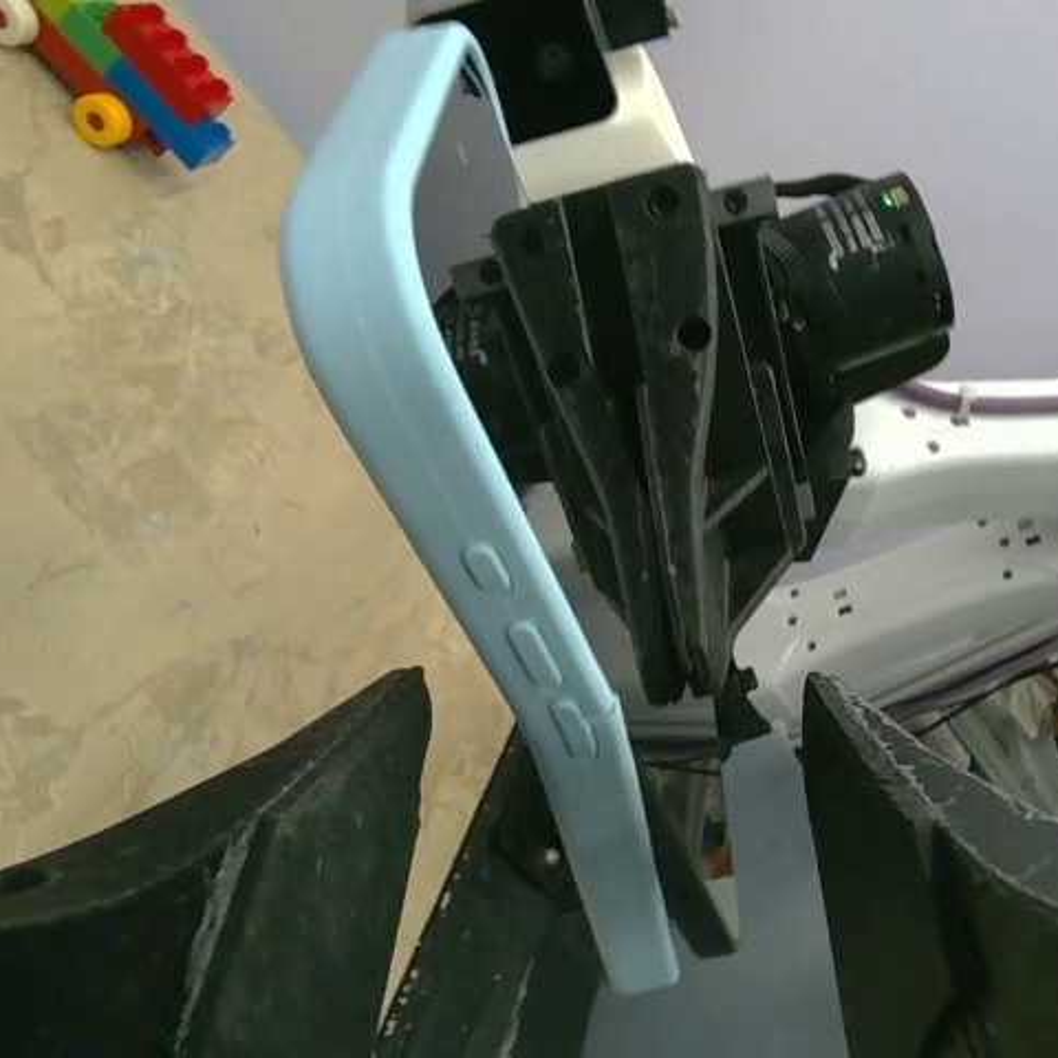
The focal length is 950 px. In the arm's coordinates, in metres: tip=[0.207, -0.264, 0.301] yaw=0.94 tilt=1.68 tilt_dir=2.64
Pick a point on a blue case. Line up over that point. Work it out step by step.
Blue case: at (366, 331)
Where the gripper would land: left of the picture
Offset right in the picture ≈ -0.069 m (measured parallel to the ground, though from here the point appears right of the landing spot)
Offset up in the picture ≈ -0.027 m
Picture right, in the arm's axes = (cos(yaw), sin(yaw)) = (cos(0.94), sin(0.94)) = (0.590, 0.808)
Picture up, in the arm's axes = (-sin(yaw), cos(yaw)) = (-0.808, 0.590)
Move = offset right · picture right + offset up · picture up = -0.069 · (0.590, 0.808) + (-0.027) · (-0.808, 0.590) = (-0.019, -0.072) m
Target = tip + move = (0.207, -0.264) + (-0.019, -0.072) = (0.188, -0.336) m
Distance to move = √((-0.019)² + (-0.072)²) = 0.074 m
Lined up before the move (within 0.02 m)? 0.074 ≥ 0.02, so no
